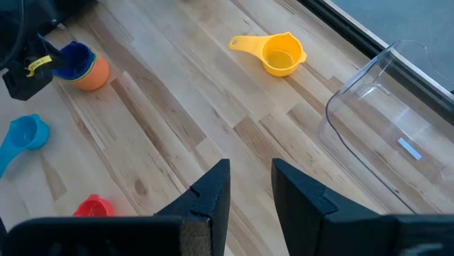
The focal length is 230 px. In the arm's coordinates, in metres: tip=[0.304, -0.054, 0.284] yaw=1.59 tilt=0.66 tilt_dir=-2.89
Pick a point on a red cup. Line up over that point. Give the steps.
Red cup: pixel (95, 207)
Where the gripper would land: (267, 187)
Error right in the image ≈ -0.293 m
Error up in the image ≈ -0.035 m
Image right, in the arm's axes = (cos(yaw), sin(yaw)) = (cos(1.59), sin(1.59)) = (-0.019, 1.000)
Image up, in the arm's axes = (-sin(yaw), cos(yaw)) = (-1.000, -0.019)
Move = error right * image right + error up * image up = -0.293 * (-0.019, 1.000) + (-0.035) * (-1.000, -0.019) = (0.041, -0.292) m
New position = tip + move = (0.304, -0.054) + (0.041, -0.292) = (0.345, -0.346) m
Distance to move = sqrt(0.041^2 + (-0.292)^2) = 0.295 m
Already lined up (within 0.02 m)? 0.295 >= 0.02, so no
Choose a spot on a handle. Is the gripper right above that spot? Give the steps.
Handle: pixel (250, 43)
Where the gripper would land: (267, 187)
Error right in the image ≈ -0.020 m
Error up in the image ≈ 0.250 m
Image right, in the arm's axes = (cos(yaw), sin(yaw)) = (cos(1.59), sin(1.59)) = (-0.019, 1.000)
Image up, in the arm's axes = (-sin(yaw), cos(yaw)) = (-1.000, -0.019)
Move = error right * image right + error up * image up = -0.020 * (-0.019, 1.000) + 0.250 * (-1.000, -0.019) = (-0.250, -0.025) m
New position = tip + move = (0.304, -0.054) + (-0.250, -0.025) = (0.054, -0.079) m
Distance to move = sqrt((-0.250)^2 + (-0.025)^2) = 0.251 m
Lined up (within 0.02 m)? 0.251 >= 0.02, so no
